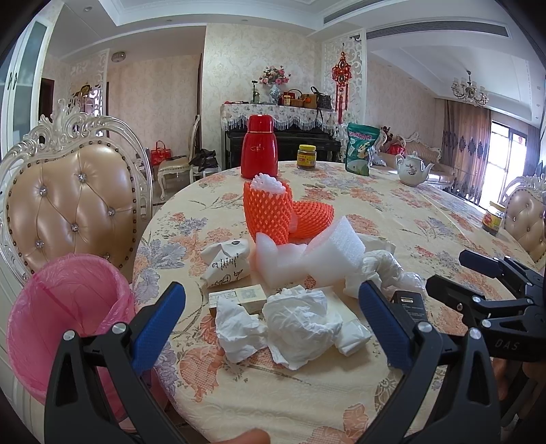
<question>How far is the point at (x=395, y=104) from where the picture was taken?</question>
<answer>Around 336.5 cm</answer>
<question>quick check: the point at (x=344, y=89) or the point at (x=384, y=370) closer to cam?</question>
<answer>The point at (x=384, y=370)</answer>
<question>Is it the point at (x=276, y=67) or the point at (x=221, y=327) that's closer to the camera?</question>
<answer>The point at (x=221, y=327)</answer>
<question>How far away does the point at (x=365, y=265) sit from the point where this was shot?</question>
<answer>Around 23.9 cm</answer>
